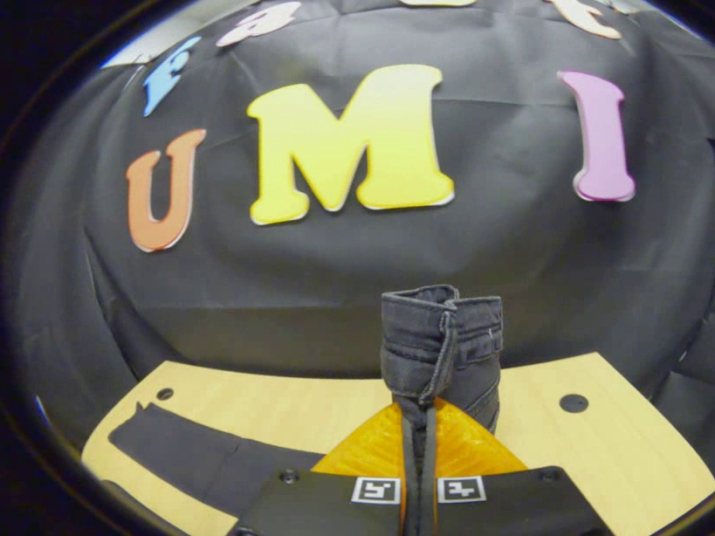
[request] What's the spatial distance between the waistband located at <435, 337> and the surface at <627, 142>? I need it in centimetres. Round it. Just the number.
[reply] 65
[request] The table located at <617, 453> — depth? I need it in centimetres. Round it. Just the number.
[reply] 18
[request] If I drew a straight line from the table located at <617, 453> to the surface at <237, 276>, how long would it be? I need it in centimetres. Round it. Just the number.
[reply] 82
